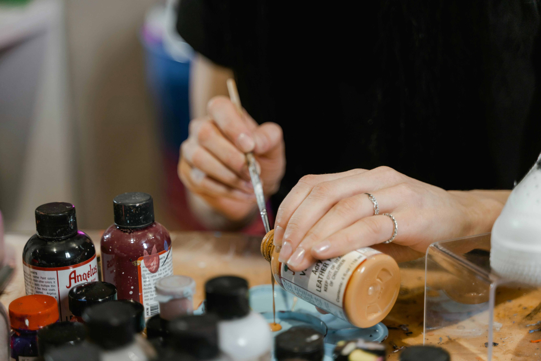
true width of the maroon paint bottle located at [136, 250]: 49 mm
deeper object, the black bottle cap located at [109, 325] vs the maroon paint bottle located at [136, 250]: the maroon paint bottle
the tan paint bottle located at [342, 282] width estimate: 40 mm
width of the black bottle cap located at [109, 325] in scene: 28 mm
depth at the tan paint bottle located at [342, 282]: 422 mm
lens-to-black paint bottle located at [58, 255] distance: 471 mm
